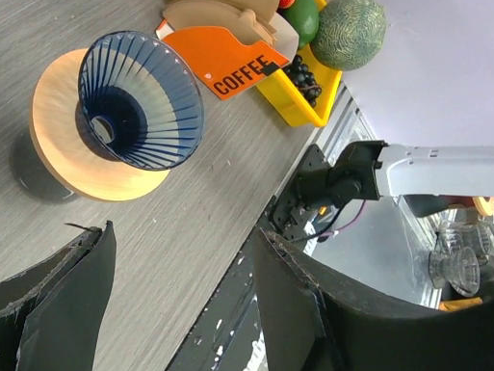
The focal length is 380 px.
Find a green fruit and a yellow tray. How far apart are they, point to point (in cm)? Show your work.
Green fruit: pixel (350, 36), depth ≈ 59.3 cm
Yellow tray: pixel (271, 89), depth ≈ 60.8 cm
Gap across the image ≈ 14.6 cm
Depth gap = 60.8 - 59.3 = 1.5 cm
Distance = √(gap across the image² + depth gap²) = √(14.6² + 1.5²) = 14.7 cm
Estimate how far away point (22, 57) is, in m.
0.396
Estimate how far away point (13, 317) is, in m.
0.066
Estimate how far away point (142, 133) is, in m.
0.300
